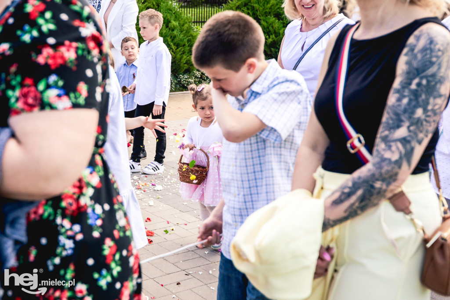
Is the plaid button-up shirt @ (263, 148) or the paving stone @ (172, 278) the nearer one?
The plaid button-up shirt.

What is the real-world size of the plaid button-up shirt @ (263, 148) at its longest, in feet?
2.3 feet.

How far off is the young boy with dark hair @ (248, 130) from whoever took this picture, in feet?
8.2 feet.

How far is the young boy with dark hair @ (248, 130) away from the paving stone @ (172, 278), in feet?
5.1 feet.

